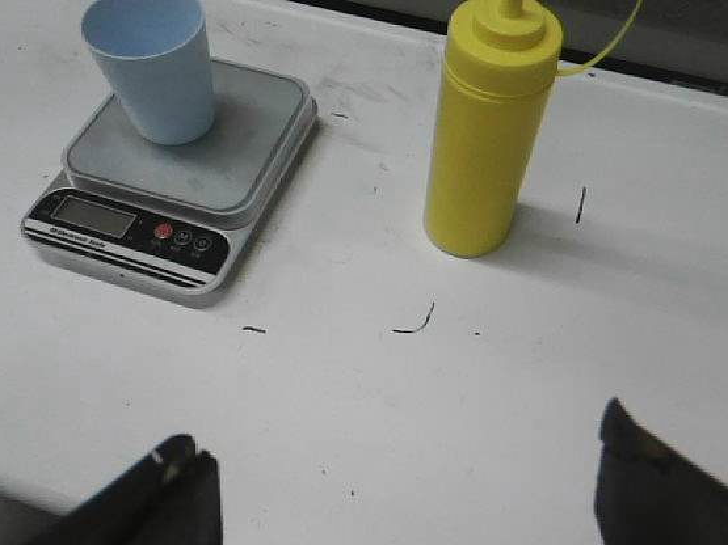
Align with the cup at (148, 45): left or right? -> Going by the photo, left.
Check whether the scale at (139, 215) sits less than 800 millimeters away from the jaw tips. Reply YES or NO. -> YES
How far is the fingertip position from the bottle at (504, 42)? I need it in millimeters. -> The fingertips are 271 millimeters from the bottle at (504, 42).
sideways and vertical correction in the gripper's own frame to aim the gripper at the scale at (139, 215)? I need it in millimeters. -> The in-plane displacement from the gripper axis to the scale at (139, 215) amounts to 178 millimeters left and 31 millimeters down.
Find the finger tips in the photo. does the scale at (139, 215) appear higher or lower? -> The scale at (139, 215) is higher in the photo.
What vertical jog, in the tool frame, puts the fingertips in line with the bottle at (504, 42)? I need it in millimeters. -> For the arm to point straight at the bottle at (504, 42), its up/down shift in the gripper's own frame is 77 millimeters up.
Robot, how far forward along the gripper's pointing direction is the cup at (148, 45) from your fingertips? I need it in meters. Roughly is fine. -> The cup at (148, 45) is 0.37 meters ahead.
